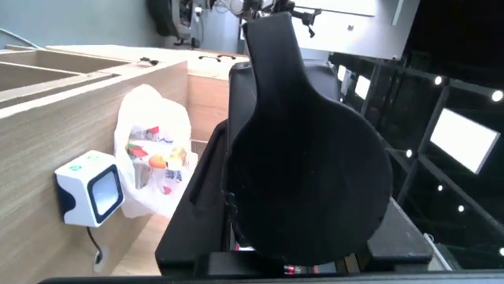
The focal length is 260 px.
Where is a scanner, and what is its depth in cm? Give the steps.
Location: (90, 197)
Edges: (83, 154), (95, 226)
Size in pixels = √((95 − 83)² + (226 − 154)²) = 73 px
Actual size ≈ 13.4 cm
Distance from the camera = focal length × actual size / size in pixels = 260 × 13.4 / 73 = 47.7 cm
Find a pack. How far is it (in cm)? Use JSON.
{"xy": [157, 160], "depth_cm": 61.2}
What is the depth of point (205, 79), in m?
1.03
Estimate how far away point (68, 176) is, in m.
0.42
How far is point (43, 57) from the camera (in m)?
0.98
